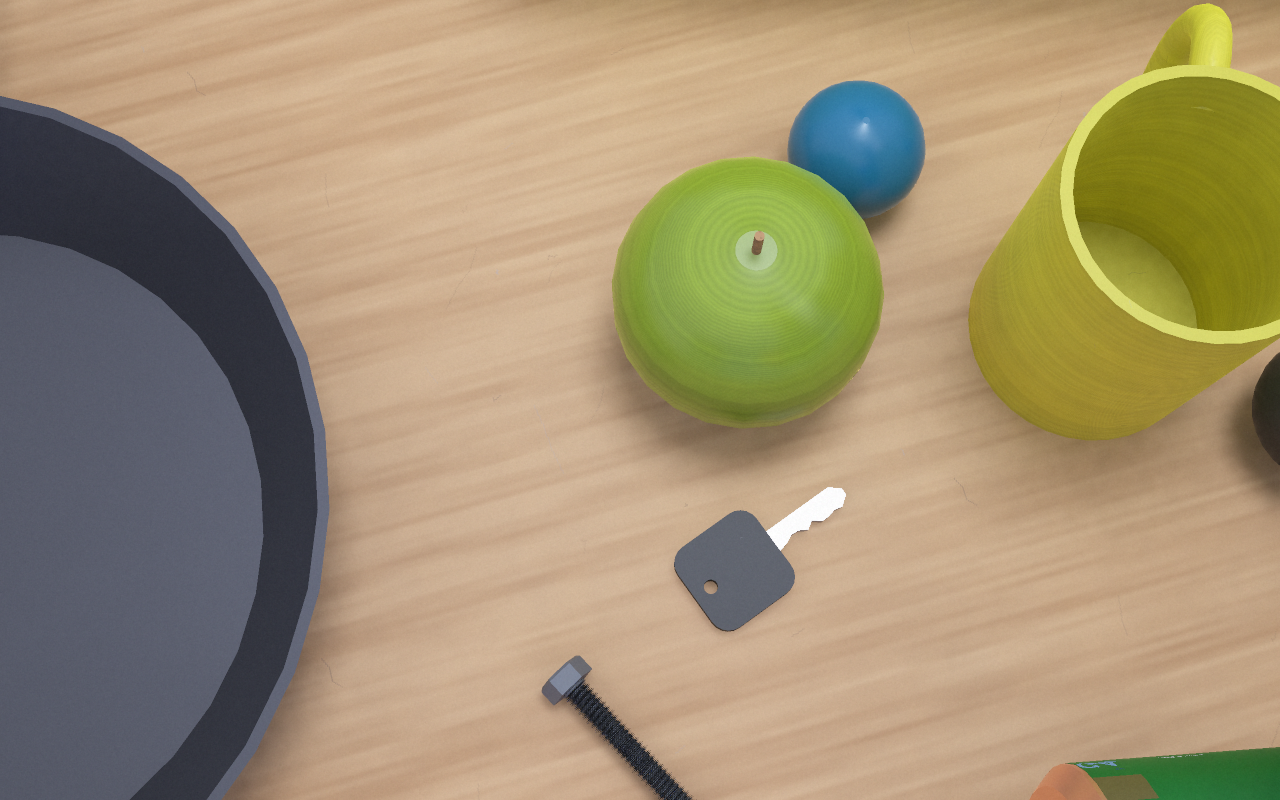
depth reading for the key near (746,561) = 413 millimeters
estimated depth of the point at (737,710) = 406 millimeters
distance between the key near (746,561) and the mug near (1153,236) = 154 millimeters
